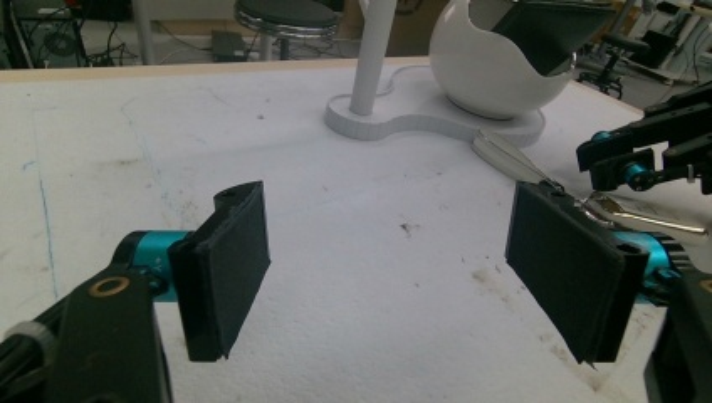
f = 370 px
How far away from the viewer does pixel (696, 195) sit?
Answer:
34.3 centimeters
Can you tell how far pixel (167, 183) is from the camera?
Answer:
21.6 centimeters
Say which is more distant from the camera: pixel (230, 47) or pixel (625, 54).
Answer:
Pixel (625, 54)
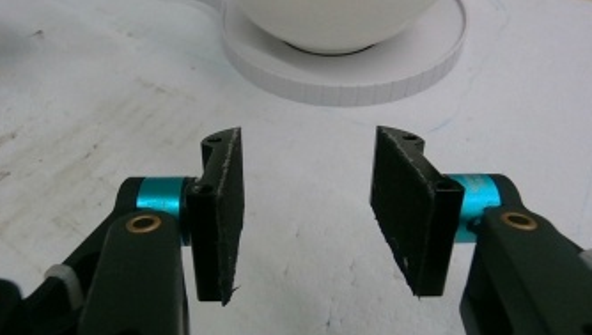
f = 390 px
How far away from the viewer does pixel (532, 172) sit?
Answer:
19.6 centimeters
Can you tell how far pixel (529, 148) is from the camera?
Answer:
20.7 centimeters
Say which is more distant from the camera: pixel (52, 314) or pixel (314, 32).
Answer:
Pixel (314, 32)
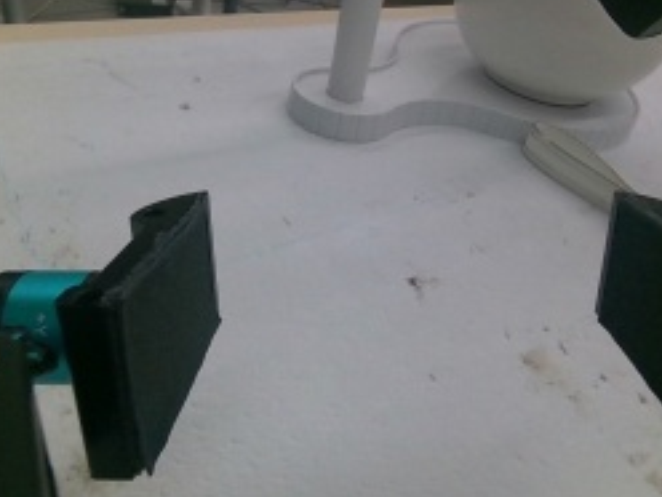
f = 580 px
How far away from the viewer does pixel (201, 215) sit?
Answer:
10.0 centimeters
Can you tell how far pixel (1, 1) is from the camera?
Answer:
154.7 centimeters
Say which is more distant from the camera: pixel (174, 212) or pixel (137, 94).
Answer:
Pixel (137, 94)
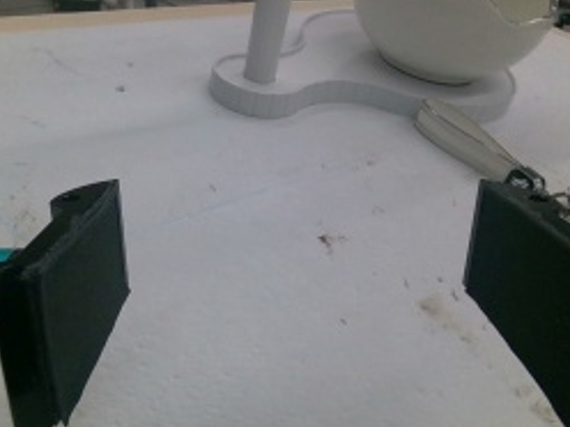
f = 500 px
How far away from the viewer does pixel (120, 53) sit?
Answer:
32.3 centimeters
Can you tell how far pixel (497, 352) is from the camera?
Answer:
19.7 centimeters
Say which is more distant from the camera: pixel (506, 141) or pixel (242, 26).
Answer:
Pixel (242, 26)
